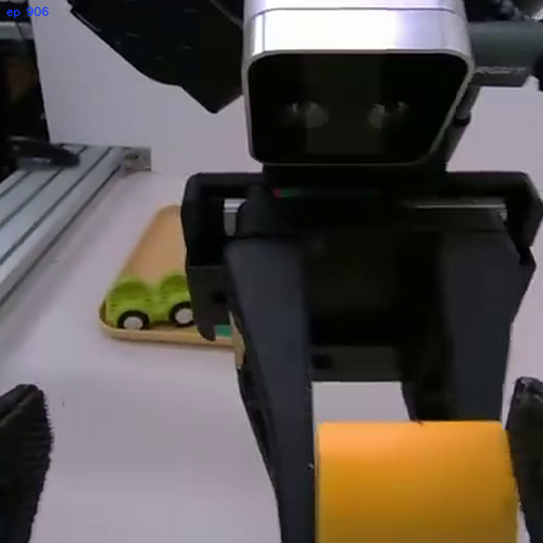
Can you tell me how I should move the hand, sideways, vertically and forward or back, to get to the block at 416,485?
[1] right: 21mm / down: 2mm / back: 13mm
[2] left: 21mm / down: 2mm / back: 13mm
1
